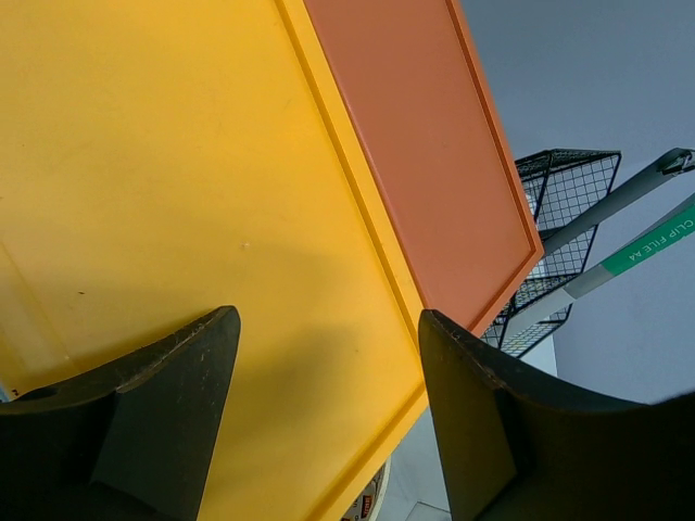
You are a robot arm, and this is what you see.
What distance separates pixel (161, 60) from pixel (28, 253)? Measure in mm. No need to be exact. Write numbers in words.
seventy-six millimetres
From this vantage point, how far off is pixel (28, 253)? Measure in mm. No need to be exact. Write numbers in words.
one hundred nine millimetres
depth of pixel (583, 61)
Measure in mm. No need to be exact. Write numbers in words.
six hundred fifty-five millimetres
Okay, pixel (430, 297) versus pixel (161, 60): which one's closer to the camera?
pixel (161, 60)
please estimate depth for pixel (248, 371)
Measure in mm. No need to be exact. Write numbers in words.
one hundred forty-nine millimetres
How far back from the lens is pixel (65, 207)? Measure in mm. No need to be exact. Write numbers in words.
one hundred sixteen millimetres
